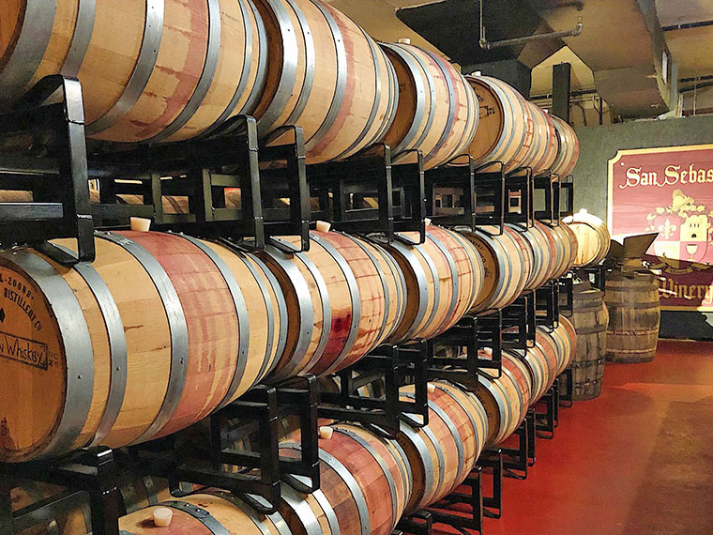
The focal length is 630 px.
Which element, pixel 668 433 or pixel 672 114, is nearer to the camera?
pixel 668 433

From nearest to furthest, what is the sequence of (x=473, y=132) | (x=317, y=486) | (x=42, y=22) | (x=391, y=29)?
(x=42, y=22)
(x=317, y=486)
(x=473, y=132)
(x=391, y=29)

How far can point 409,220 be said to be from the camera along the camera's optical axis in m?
2.82

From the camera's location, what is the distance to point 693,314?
375 inches

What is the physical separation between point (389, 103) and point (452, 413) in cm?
165

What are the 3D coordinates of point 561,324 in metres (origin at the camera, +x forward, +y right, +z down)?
(5.89, 1.90, 0.53)

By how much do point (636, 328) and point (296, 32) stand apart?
7.08 m

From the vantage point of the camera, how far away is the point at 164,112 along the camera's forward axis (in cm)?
154

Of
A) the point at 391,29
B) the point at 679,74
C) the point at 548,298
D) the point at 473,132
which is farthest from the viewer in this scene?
the point at 679,74

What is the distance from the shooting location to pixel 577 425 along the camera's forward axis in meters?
5.79

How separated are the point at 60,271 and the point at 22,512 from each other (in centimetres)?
66

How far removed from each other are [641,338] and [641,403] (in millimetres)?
1677

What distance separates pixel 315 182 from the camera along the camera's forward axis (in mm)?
2750

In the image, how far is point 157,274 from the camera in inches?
55.5

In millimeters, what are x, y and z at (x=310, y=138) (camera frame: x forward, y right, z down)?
(2170, -161, -446)

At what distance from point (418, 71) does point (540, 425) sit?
12.9 ft

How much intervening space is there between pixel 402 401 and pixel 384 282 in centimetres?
82

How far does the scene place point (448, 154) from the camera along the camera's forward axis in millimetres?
3142

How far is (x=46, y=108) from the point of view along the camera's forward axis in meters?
1.21

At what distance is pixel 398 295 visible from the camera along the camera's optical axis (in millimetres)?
2496

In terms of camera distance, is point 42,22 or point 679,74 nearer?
point 42,22

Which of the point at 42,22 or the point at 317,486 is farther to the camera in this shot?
the point at 317,486

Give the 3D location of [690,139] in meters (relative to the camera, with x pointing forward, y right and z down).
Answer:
(9.31, 4.87, -1.87)
